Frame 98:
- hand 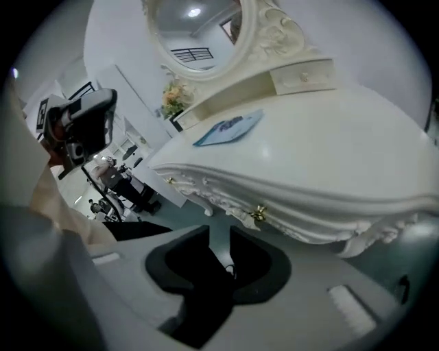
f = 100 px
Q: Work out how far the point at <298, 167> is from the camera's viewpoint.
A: 0.085 m
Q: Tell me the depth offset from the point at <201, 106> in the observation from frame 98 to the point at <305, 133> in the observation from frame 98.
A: -0.355 m
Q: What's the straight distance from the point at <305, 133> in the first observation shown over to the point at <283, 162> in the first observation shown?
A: 0.061 m
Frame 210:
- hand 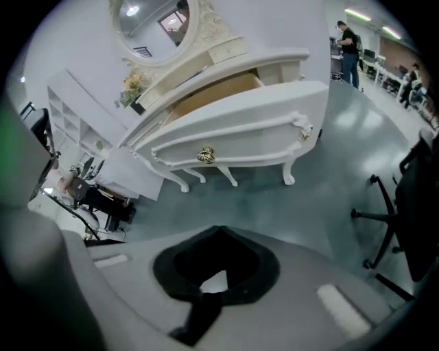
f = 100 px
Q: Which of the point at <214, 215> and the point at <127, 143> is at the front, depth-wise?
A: the point at <127, 143>
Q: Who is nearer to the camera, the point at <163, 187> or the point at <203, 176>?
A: the point at <203, 176>
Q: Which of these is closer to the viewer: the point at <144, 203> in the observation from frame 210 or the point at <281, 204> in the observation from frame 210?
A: the point at <281, 204> in the observation from frame 210
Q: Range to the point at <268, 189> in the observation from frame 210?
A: 0.793 m
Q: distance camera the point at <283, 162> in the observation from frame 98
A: 0.098 m
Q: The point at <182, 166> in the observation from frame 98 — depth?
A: 0.233 m
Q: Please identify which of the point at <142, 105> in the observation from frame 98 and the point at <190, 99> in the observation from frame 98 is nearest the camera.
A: the point at <190, 99> in the observation from frame 98
